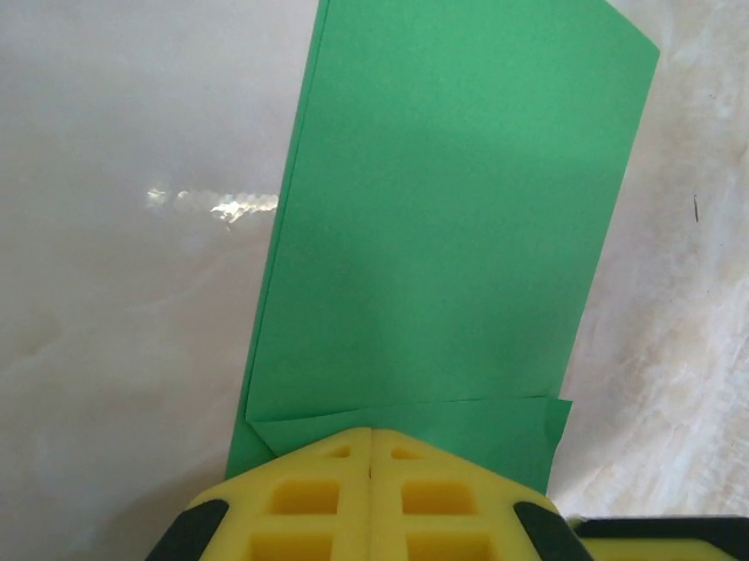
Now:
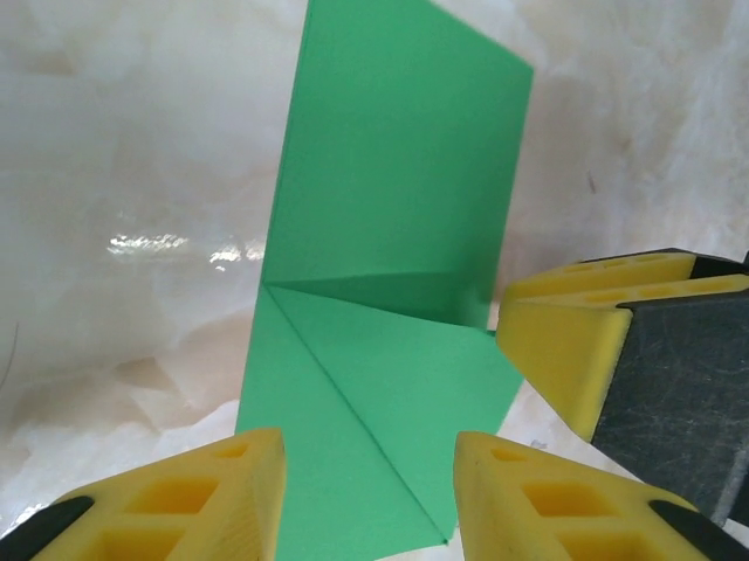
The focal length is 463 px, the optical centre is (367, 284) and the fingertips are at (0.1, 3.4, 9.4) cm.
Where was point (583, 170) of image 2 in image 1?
[691, 191]
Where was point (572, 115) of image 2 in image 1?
[690, 117]
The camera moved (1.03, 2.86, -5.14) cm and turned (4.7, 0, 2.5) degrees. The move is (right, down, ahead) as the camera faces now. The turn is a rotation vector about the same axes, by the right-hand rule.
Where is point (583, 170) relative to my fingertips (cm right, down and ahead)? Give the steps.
In image 1: (691, 191)
Lens distortion: small
With the camera's turn undone = (691, 191) rotated by (-4.7, 0, -2.5) degrees = (683, 216)
Shift in x = 683 - 583 = 100 px
Pixels from centre = 683 - 367 = 316 px
Depth = (focal length × move right - pixels from centre × move ahead) / shift = (463 × 1.03 - 316 × (-5.14)) / 100 = (476.89 - (-1624.24)) / 100 = 2101.13 / 100 = 21.0 cm
Right of the camera ≈ 9.9 cm
Down from the camera ≈ -5.3 cm
From the fingertips = (right, down, depth) - fingertips = (9.9, -5.3, 21.0) - (0.1, 3.4, 9.4) = (9.8, -8.7, 11.6) cm
Would the fingertips close on that exact spot? no
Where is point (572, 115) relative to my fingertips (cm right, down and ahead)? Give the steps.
In image 1: (690, 117)
Lens distortion: small
With the camera's turn undone = (690, 117) rotated by (-4.7, 0, -2.5) degrees = (675, 145)
Shift in x = 675 - 572 = 103 px
Pixels from centre = 675 - 367 = 308 px
Depth = (focal length × move right - pixels from centre × move ahead) / shift = (463 × 1.03 - 308 × (-5.14)) / 103 = (476.89 - (-1583.12)) / 103 = 2060.01 / 103 = 20.0 cm
Right of the camera ≈ 9.0 cm
Down from the camera ≈ -7.4 cm
From the fingertips = (right, down, depth) - fingertips = (9.0, -7.4, 20.0) - (0.1, 3.4, 9.4) = (8.9, -10.8, 10.6) cm
Would the fingertips close on that exact spot? no
